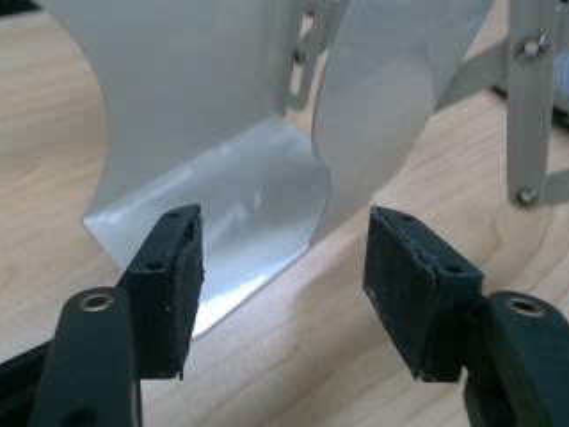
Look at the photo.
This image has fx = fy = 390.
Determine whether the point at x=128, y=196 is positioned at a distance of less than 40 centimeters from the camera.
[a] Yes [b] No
a
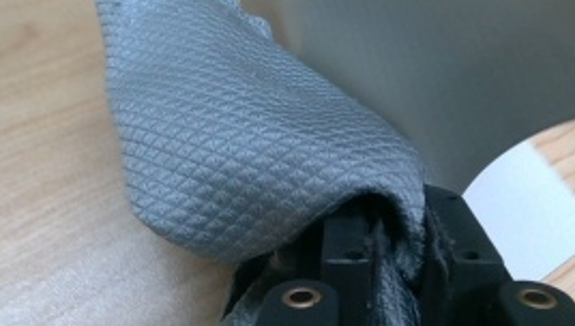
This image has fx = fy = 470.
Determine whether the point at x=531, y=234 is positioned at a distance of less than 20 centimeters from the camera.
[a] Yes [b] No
a
